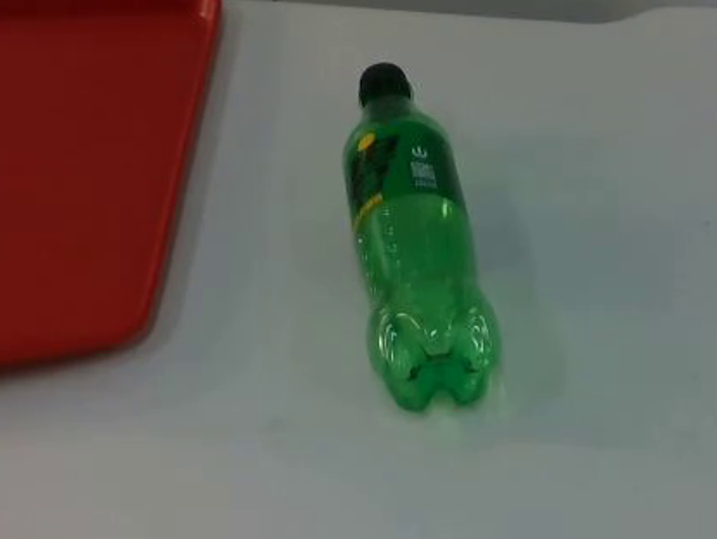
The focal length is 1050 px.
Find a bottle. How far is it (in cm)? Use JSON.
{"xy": [430, 328], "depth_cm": 47.8}
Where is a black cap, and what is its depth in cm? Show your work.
Pixel: (385, 80)
Endpoints: (358, 86), (406, 77)
Span in pixels = sqrt((406 - 358)^2 + (86 - 77)^2) = 49 px
Real span: about 2.8 cm
Distance = focal length * real span / span in pixels = 1050 * 2.8 / 49 = 60.0 cm
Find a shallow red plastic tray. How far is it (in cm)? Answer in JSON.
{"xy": [54, 75], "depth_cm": 69.6}
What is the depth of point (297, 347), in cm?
53.8
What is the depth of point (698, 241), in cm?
57.5
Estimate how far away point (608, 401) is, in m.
0.507
